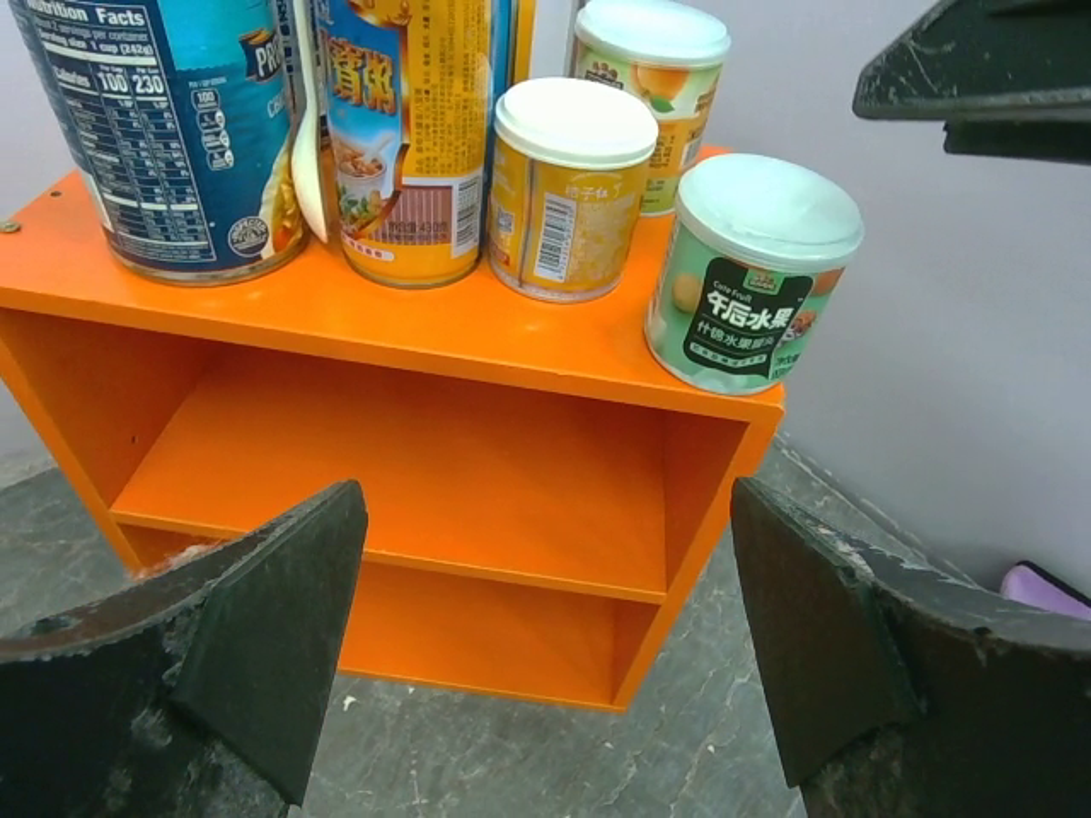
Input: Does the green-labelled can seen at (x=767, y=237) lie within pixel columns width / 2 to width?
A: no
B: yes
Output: B: yes
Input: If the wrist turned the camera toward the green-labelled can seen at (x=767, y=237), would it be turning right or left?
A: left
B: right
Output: B: right
